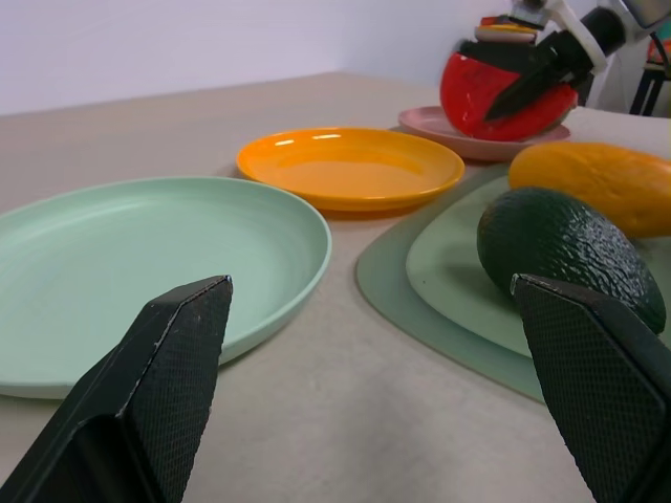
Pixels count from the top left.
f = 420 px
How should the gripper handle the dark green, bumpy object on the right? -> It should close gently around the widest part and lift it steadily.
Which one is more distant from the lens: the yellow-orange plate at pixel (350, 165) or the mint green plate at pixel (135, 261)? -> The yellow-orange plate
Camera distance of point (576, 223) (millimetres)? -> Approximately 165 mm
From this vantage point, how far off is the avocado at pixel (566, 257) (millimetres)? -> Approximately 160 mm
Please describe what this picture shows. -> The picture shows a tabletop with several coloured plates, a dark green avocado beside a yellow-orange item, and a red object near another robotic gripper in the background.
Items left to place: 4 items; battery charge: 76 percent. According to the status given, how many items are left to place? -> 4 items
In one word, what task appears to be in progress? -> Sorting
